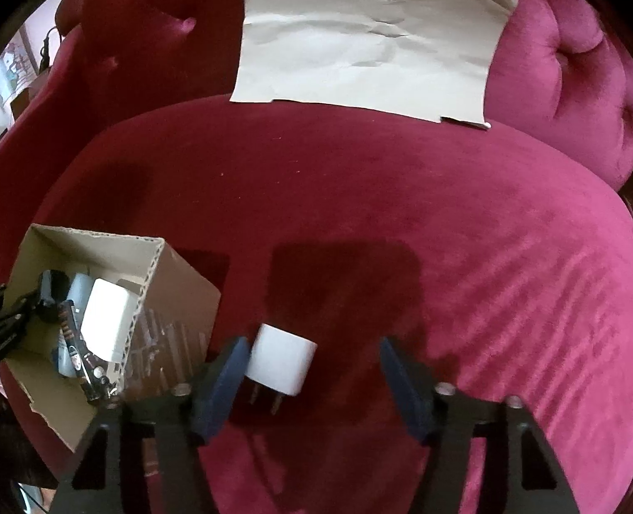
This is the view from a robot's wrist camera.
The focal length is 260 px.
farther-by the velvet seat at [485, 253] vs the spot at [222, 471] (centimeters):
4.8
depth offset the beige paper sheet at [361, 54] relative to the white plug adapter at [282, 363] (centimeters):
11.1
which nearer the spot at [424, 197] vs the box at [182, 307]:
box at [182, 307]
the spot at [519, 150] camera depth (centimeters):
20.3
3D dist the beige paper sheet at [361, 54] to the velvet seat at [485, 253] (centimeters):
25.2
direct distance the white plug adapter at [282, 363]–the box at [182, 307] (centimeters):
5.6
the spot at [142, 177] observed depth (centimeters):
21.6
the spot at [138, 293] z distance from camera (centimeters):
15.0
